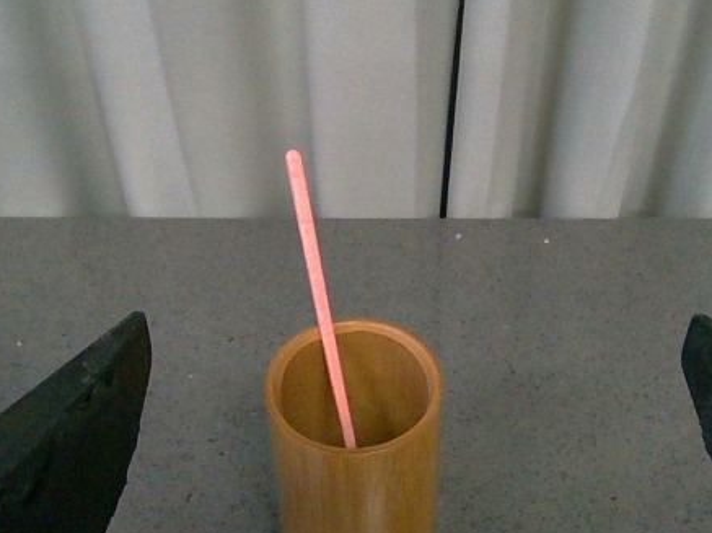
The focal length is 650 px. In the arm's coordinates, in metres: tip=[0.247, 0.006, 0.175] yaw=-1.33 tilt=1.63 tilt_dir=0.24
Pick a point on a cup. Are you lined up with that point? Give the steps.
Cup: pixel (357, 507)
Going straight down, the gripper lands: below the picture
Gap right in the picture ≈ -0.010 m
Gap up in the picture ≈ 0.101 m
Picture right, in the arm's axes = (cos(yaw), sin(yaw)) = (cos(-1.33), sin(-1.33)) = (0.238, -0.971)
Picture up, in the arm's axes = (-sin(yaw), cos(yaw)) = (0.971, 0.238)
Move = gap right × picture right + gap up × picture up = -0.010 × (0.238, -0.971) + 0.101 × (0.971, 0.238) = (0.096, 0.034) m
Goal = tip + move = (0.247, 0.006) + (0.096, 0.034) = (0.343, 0.040) m
Length of the move = √(0.096² + 0.034²) = 0.102 m
Lined up (within 0.02 m)? 0.102 ≥ 0.02, so no
